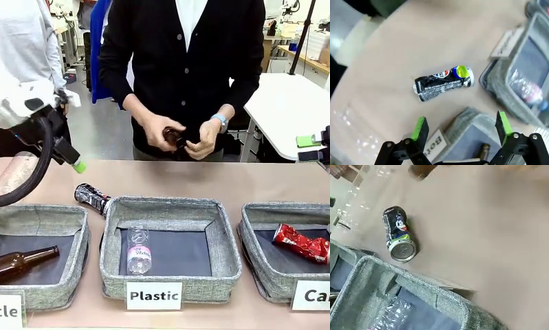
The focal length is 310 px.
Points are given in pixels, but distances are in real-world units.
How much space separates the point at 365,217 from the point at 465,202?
368mm

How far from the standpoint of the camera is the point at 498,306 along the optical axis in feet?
1.494

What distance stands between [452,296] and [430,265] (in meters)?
0.215

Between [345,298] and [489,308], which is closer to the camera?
[489,308]

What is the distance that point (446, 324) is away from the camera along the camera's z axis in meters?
0.485

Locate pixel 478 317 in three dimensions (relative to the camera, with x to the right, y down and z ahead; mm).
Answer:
(50, 85, 377)

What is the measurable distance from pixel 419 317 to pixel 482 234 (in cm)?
18.4

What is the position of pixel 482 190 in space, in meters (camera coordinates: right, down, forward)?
(0.087, -0.112, 0.602)

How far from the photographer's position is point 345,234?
903 mm

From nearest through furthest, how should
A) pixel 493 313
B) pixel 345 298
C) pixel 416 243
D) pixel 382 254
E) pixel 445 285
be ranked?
pixel 493 313, pixel 445 285, pixel 345 298, pixel 416 243, pixel 382 254

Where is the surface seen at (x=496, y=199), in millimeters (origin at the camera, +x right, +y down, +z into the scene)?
(109, -90, 567)

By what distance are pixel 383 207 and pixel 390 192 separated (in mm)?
49

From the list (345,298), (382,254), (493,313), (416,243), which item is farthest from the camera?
(382,254)

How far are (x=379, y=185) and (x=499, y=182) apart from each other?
44.9 cm

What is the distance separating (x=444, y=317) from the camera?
0.494m

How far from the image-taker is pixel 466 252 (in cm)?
55.3

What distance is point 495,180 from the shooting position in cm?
59.3

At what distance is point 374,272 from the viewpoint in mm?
577

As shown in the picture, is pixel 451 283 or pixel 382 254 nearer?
pixel 451 283

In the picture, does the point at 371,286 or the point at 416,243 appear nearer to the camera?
the point at 371,286

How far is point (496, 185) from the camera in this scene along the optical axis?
0.587m

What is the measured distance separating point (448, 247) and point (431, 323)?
15.5 cm

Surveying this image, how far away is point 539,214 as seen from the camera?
487mm
